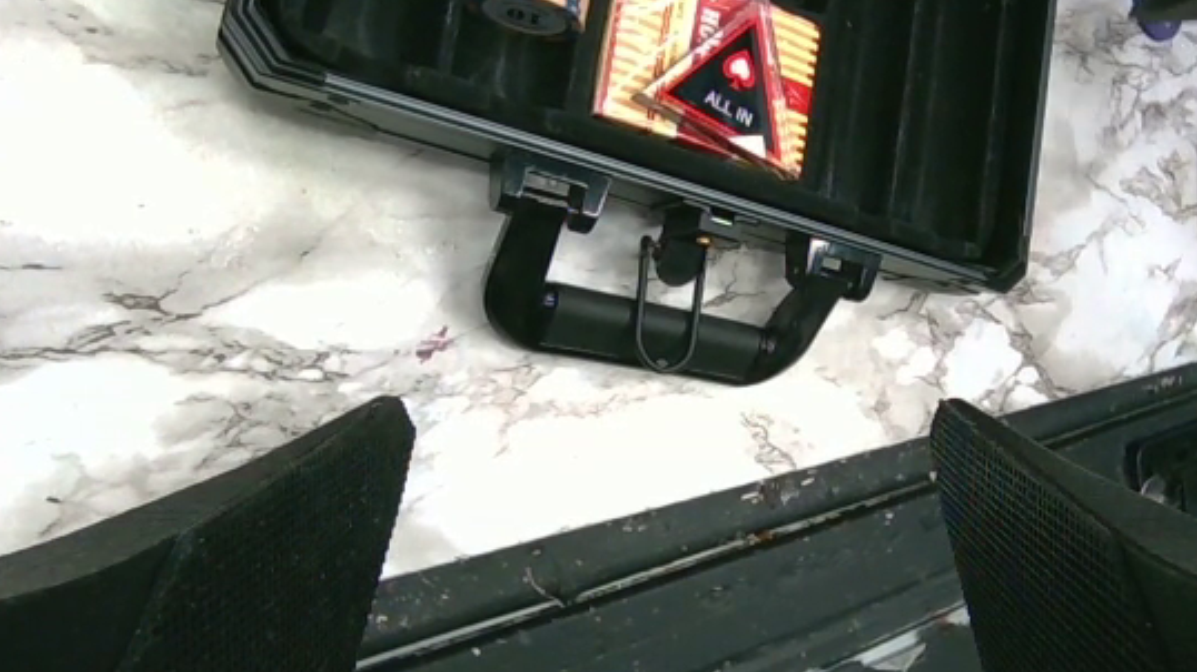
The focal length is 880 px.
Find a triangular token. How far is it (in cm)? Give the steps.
Location: (724, 90)
Opposite edges: (699, 46), (784, 146)
Apparent size = √((784 − 699)² + (146 − 46)²) = 131 px
Physical size ≈ 5.0 cm
Depth = focal length × physical size ÷ apparent size = 880 × 5.0 ÷ 131 = 33.6 cm
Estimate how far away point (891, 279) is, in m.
0.41
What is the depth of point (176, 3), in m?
0.26
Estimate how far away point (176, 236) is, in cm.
26.3
